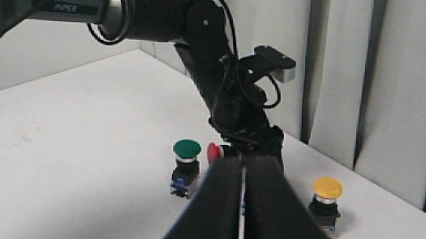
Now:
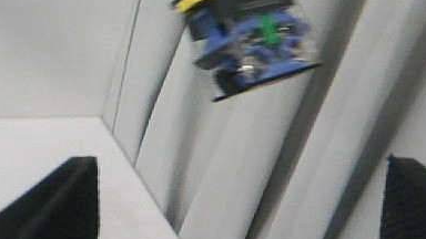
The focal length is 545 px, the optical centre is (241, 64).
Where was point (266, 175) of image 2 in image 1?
[305, 24]
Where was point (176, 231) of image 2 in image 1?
hidden
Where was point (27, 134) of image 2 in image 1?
[89, 76]
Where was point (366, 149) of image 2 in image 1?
out of view
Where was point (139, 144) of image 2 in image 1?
hidden
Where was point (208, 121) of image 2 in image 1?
[238, 7]
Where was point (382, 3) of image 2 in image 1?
out of view
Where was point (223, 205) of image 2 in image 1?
hidden
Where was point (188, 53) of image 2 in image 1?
out of view
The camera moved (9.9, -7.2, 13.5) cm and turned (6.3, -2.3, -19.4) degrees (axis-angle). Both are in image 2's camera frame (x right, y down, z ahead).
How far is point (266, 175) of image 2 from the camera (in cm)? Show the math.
Same point in image 1: (305, 24)
Lens distortion: small
Without the rotation = (305, 24) rotated by (-6.3, 2.3, 19.4) degrees = (327, 110)
Parallax in y = 110 - 175 = -65 px
Pixels from centre = 110 - 64 = 46 px
Depth = (focal length · move down - pixels from centre · move ahead) / parallax = (545 · (-7.2) - 46 · 13.5) / (-65) = (-3924 - 621) / (-65) = -4545 / (-65) = 69.9 cm
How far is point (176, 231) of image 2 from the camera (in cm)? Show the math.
Same point in image 1: hidden, so can't triangulate
Estimated depth ≈ 86.6 cm
